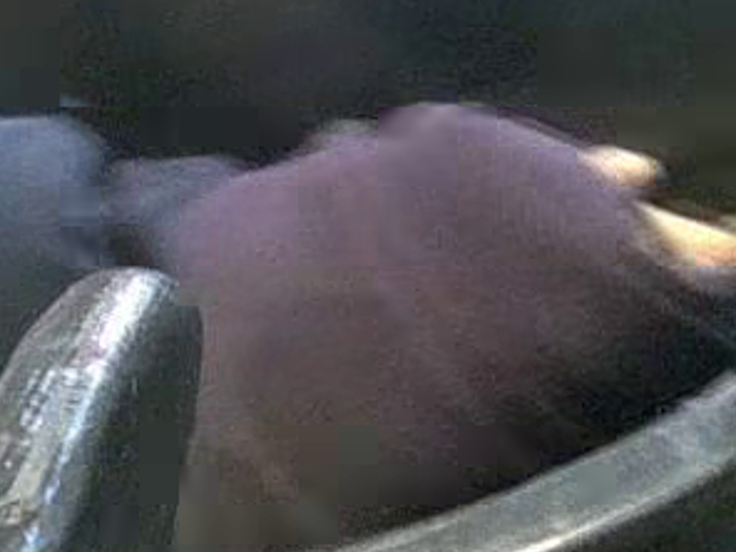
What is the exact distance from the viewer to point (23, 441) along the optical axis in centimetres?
6.7

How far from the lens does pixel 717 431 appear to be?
9.6 cm

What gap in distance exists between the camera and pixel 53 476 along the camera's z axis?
0.065 meters

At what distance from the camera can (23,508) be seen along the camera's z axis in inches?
2.47

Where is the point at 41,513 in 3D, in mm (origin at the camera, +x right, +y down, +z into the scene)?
(-20, 14, 62)

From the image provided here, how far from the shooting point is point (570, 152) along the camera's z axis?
145 millimetres

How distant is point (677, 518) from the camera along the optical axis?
0.092m

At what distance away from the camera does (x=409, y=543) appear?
0.317 feet

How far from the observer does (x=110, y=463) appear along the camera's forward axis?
6.9 centimetres

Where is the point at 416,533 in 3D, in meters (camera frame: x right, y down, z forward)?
(0.005, 0.024, 0.097)

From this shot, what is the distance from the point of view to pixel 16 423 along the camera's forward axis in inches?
2.71
